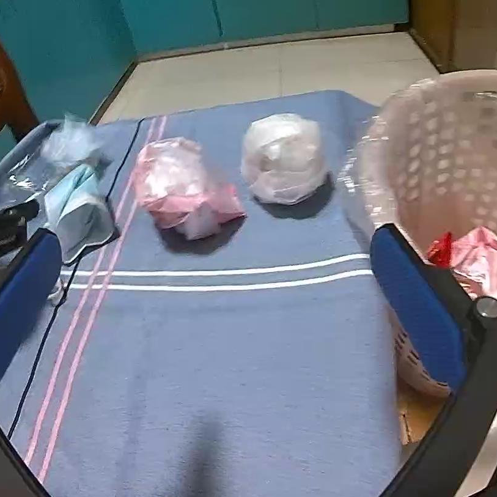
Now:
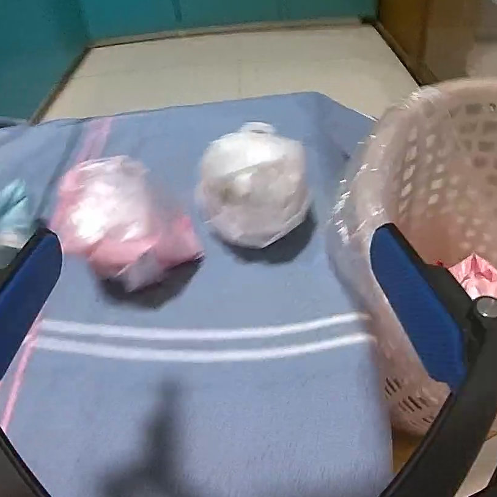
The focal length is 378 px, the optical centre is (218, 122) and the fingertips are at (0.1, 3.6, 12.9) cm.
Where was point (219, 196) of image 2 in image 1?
[257, 166]
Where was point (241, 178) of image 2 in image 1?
[271, 148]
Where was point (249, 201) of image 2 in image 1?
[279, 166]
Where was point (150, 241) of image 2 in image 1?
[205, 196]
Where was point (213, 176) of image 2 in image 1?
[251, 151]
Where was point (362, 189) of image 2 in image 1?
[367, 159]
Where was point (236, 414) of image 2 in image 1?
[266, 329]
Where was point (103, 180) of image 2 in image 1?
[167, 154]
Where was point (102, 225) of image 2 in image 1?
[168, 185]
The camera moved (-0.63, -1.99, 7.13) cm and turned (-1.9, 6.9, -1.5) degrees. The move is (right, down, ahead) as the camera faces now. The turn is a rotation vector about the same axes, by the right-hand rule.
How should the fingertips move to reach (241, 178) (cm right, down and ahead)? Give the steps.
Match in image 1: (271, 148)
Lens distortion: small
Corrected for the turn = (271, 148) rotated by (1.9, -6.9, 1.5) degrees = (225, 136)
Parallax in y = 136 - 178 = -42 px
Pixels from centre = 136 - 122 = 14 px
Depth = (focal length * move down - pixels from centre * move ahead) / parallax = (378 * (-1.99) - 14 * 7.13) / (-42) = (-752.22 - 99.82) / (-42) = -852.04 / (-42) = 20.3 cm
Right of the camera = (x - centre x) * depth / focal length = (241 - 218) * 20.3 / 378 = 1.2 cm
Down from the camera = (y - centre y) * depth / focal length = (178 - 122) * 20.3 / 378 = 3.0 cm
From the fingertips = (right, down, depth) - fingertips = (1.2, 3.0, 20.3) - (0.1, 3.6, 12.9) = (1.1, -0.6, 7.4) cm
Would the fingertips close on that exact spot? no
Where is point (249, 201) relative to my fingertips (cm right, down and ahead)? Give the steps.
Match in image 1: (279, 166)
Lens distortion: small
Corrected for the turn = (279, 166) rotated by (1.9, -6.9, 1.5) degrees = (232, 154)
Parallax in y = 154 - 201 = -47 px
Pixels from centre = 154 - 122 = 32 px
Depth = (focal length * move down - pixels from centre * move ahead) / parallax = (378 * (-1.99) - 32 * 7.13) / (-47) = (-752.22 - 228.16) / (-47) = -980.38 / (-47) = 20.9 cm
Right of the camera = (x - centre x) * depth / focal length = (249 - 218) * 20.9 / 378 = 1.7 cm
Down from the camera = (y - centre y) * depth / focal length = (201 - 122) * 20.9 / 378 = 4.4 cm
From the fingertips = (right, down, depth) - fingertips = (1.7, 4.4, 20.9) - (0.1, 3.6, 12.9) = (1.6, 0.8, 8.0) cm
Would the fingertips close on that exact spot? no
